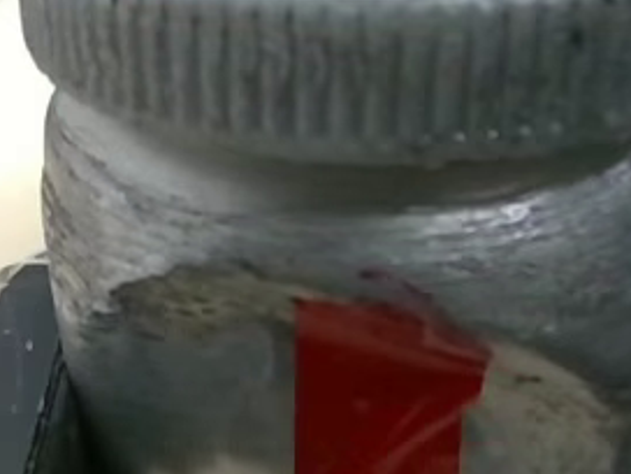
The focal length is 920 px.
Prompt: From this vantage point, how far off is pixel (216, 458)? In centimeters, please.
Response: Estimated at 6.4 cm.

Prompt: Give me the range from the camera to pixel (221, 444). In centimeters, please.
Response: 6.3 cm, roughly.

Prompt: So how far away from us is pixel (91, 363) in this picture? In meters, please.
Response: It's 0.066 m away.

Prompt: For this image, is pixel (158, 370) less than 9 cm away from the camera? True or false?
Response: True

